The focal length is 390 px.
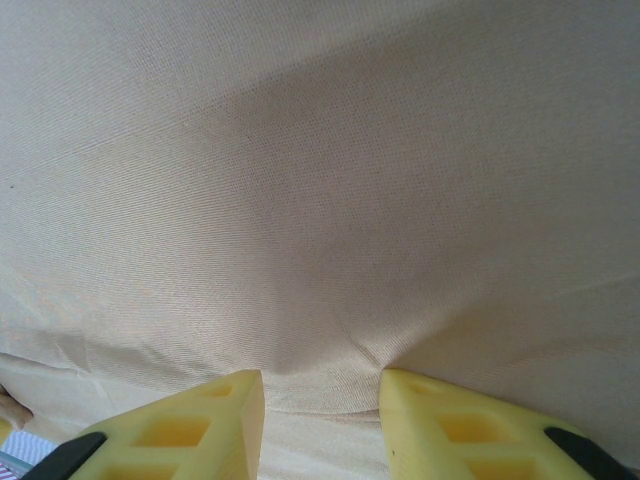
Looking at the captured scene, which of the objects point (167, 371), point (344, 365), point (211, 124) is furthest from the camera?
point (167, 371)

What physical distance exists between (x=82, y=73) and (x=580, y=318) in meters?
0.103

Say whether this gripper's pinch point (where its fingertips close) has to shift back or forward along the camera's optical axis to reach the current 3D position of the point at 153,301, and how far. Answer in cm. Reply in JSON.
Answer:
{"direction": "forward", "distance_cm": 2.8}

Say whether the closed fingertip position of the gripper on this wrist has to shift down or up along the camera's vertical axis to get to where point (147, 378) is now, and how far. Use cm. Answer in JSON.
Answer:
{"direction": "down", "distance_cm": 2.1}

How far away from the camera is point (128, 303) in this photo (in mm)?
129

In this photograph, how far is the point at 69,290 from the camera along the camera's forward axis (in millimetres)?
143

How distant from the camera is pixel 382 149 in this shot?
0.203 ft

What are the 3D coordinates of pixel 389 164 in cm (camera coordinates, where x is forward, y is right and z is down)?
(6.3, 1.2, -1.2)

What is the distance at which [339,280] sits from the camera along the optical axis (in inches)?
3.21

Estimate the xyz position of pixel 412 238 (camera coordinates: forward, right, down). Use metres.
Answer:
(0.068, 0.017, -0.001)

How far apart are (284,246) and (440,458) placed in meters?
0.047

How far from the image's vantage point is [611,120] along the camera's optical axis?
0.047 meters

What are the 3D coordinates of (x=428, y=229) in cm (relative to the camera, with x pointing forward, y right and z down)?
(6.6, 1.9, -0.2)

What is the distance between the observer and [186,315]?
117 mm

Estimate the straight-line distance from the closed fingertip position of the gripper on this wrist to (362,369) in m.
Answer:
0.011

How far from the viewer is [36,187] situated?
0.111 metres

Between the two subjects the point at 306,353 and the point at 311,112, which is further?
the point at 306,353

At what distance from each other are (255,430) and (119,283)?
68 millimetres

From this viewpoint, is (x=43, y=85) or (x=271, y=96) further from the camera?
(x=43, y=85)

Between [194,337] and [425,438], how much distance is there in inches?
3.24

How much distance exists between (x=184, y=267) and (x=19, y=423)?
0.275m

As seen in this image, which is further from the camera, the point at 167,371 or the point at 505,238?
the point at 167,371

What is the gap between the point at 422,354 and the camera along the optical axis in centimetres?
8.3

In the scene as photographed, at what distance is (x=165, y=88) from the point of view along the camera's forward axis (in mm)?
73

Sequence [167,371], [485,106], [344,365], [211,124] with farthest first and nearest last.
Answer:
[167,371], [344,365], [211,124], [485,106]

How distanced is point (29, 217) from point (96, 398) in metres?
0.126

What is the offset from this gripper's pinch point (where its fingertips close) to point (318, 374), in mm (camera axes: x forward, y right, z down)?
(11, -1, 0)
